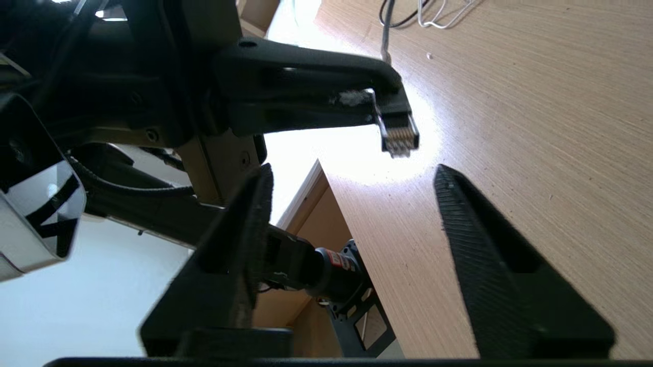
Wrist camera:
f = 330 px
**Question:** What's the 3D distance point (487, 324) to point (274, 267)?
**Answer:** 428 mm or so.

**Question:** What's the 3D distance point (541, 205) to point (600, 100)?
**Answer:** 101 mm or so.

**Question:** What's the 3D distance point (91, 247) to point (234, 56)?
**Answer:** 2345 mm or so.

